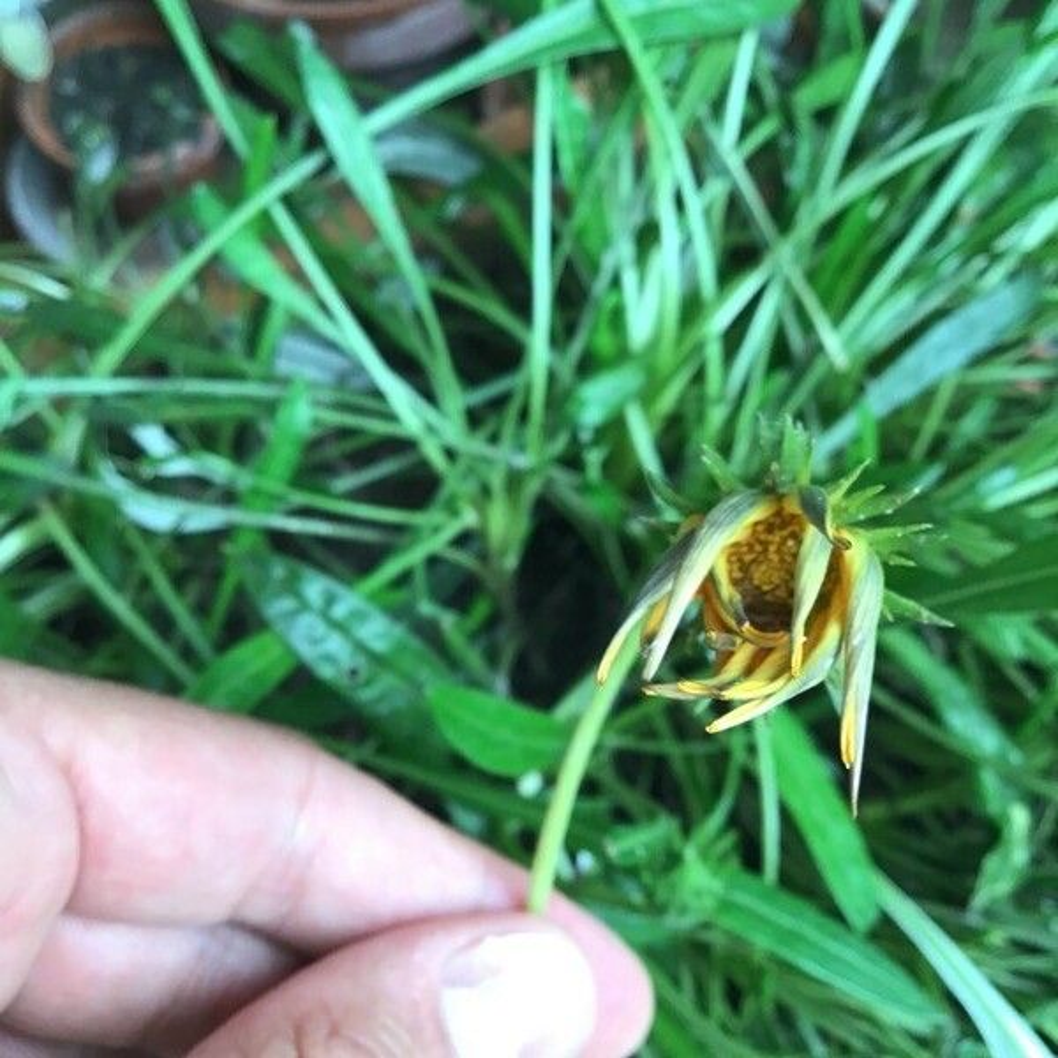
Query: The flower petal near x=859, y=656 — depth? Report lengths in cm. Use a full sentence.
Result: From the lens, the flower petal near x=859, y=656 is about 20.4 centimetres away.
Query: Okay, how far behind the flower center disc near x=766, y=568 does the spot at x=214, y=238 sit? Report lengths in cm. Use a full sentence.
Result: Taking the flower center disc near x=766, y=568 as the reference, the spot at x=214, y=238 is farther away by 7.4 centimetres.
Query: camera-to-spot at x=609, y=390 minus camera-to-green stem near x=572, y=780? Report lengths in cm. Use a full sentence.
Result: The depth gap between the green stem near x=572, y=780 and the farther spot at x=609, y=390 is 4.6 centimetres.
